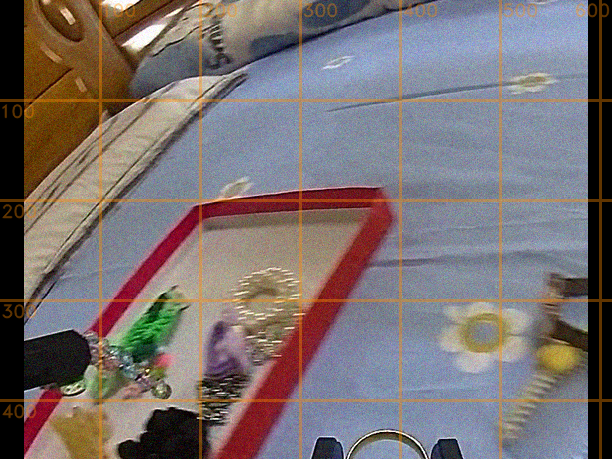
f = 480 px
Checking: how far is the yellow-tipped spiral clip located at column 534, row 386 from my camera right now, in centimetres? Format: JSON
{"answer_cm": 18.0}
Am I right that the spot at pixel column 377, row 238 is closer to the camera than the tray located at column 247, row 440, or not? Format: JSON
{"answer": false}
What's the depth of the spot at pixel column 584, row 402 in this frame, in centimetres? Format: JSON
{"answer_cm": 16.4}
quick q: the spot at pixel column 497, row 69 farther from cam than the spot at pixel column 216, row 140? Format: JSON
{"answer": false}
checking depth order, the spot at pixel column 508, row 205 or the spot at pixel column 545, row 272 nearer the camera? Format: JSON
{"answer": "spot at pixel column 545, row 272"}
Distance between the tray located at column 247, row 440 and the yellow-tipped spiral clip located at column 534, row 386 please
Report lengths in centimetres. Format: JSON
{"answer_cm": 14.0}
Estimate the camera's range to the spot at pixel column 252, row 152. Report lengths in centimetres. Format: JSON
{"answer_cm": 56.6}
